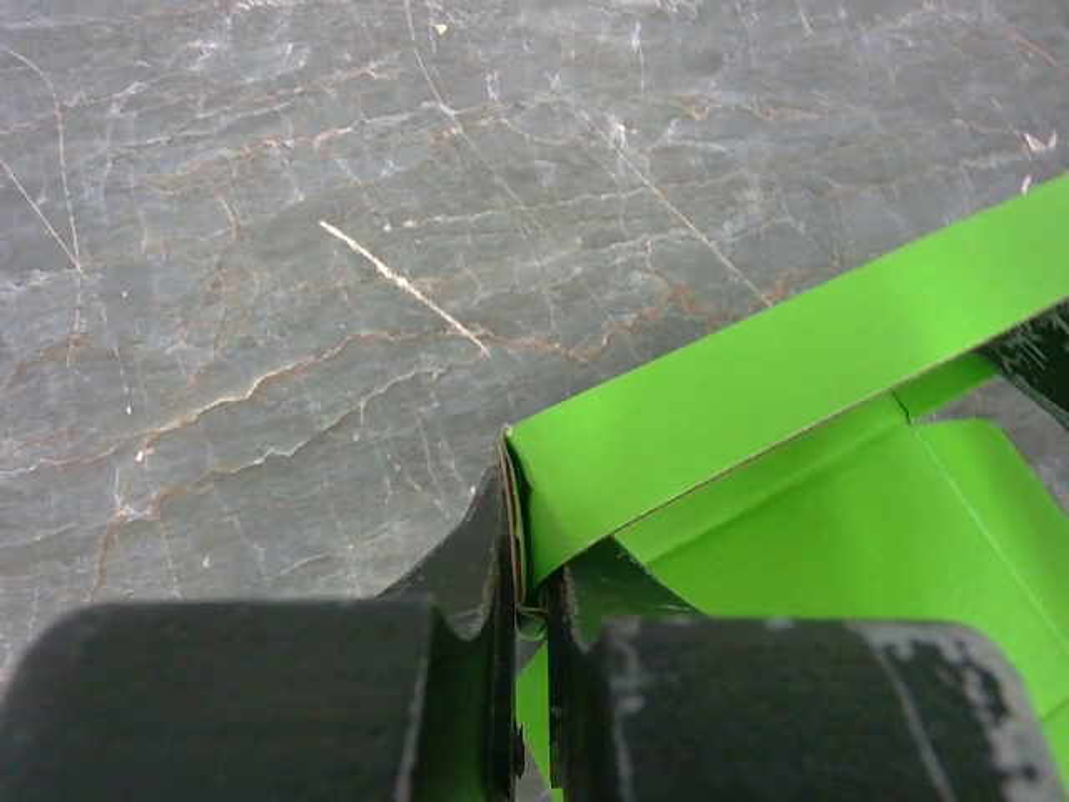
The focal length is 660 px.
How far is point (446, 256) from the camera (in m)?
0.20
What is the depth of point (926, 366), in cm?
10.2
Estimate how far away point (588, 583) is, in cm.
8.6
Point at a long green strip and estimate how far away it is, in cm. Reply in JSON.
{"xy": [643, 438], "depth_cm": 9.8}
